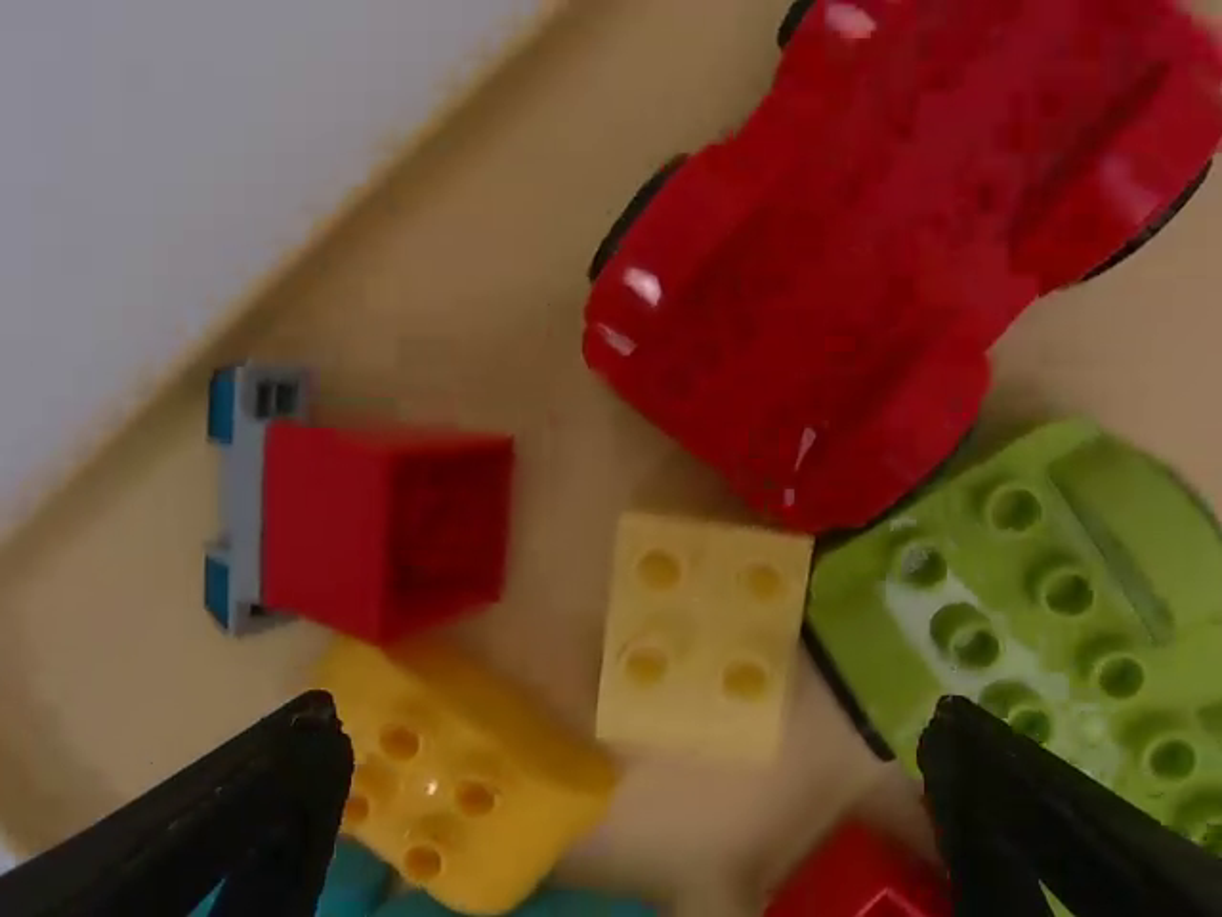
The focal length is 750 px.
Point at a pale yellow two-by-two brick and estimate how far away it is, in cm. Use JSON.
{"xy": [703, 635], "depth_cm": 12.8}
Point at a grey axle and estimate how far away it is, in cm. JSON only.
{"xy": [247, 501], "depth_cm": 13.4}
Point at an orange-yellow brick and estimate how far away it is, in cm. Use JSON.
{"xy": [464, 772], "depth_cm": 13.4}
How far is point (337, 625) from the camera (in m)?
0.124
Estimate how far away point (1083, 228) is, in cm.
10.7
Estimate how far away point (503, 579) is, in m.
0.149
